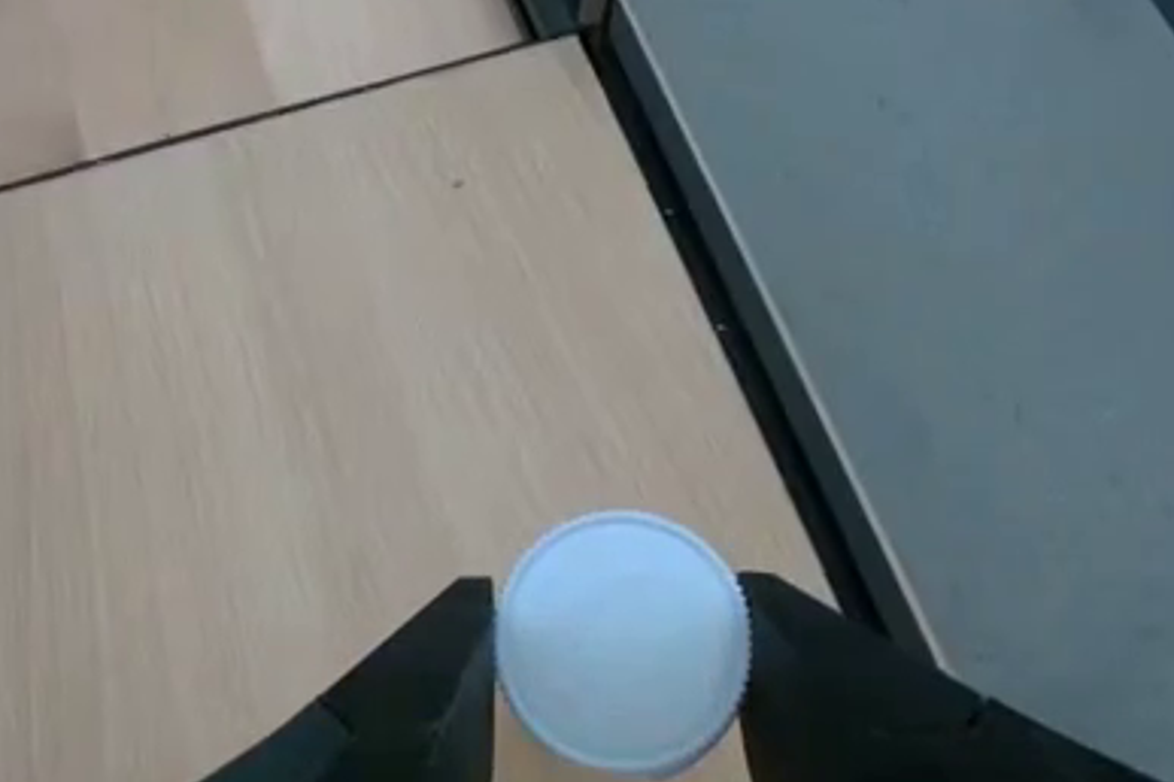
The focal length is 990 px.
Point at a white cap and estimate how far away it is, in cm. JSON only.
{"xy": [620, 607], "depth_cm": 10.0}
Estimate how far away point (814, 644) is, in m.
0.085
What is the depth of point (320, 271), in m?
0.177
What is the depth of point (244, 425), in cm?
16.8
